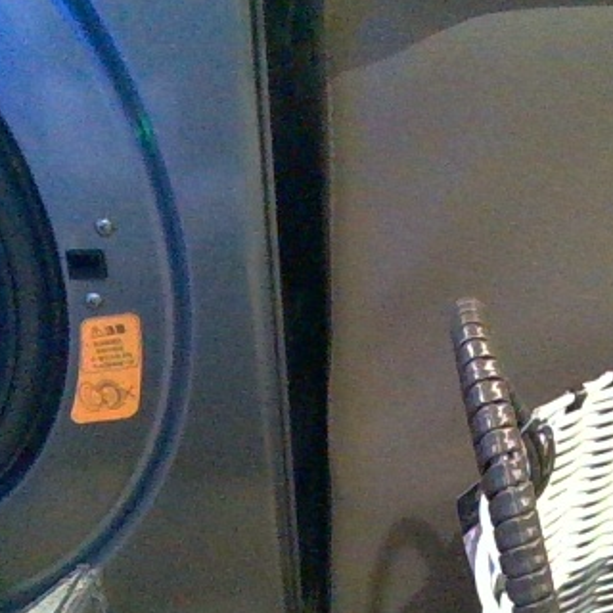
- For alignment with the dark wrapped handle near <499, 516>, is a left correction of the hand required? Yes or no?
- no
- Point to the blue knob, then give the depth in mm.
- I can't spot any blue knob.
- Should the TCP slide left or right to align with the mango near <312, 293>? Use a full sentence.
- I can't tell, because I don't see any mango.
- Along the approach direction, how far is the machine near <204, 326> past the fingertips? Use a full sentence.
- The axial distance from the jaws to the machine near <204, 326> is 273 millimetres.
